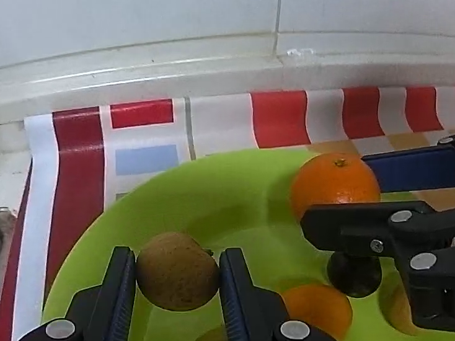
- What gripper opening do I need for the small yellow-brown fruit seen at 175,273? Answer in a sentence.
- Width-wise, the small yellow-brown fruit seen at 175,273 comes in at 2.6 centimeters.
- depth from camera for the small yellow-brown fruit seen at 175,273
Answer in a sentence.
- The small yellow-brown fruit seen at 175,273 appears at a camera distance of 11.1 centimeters.
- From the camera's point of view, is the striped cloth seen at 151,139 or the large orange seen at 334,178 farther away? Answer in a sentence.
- For the large orange seen at 334,178 versus the striped cloth seen at 151,139, the deeper object is the striped cloth.
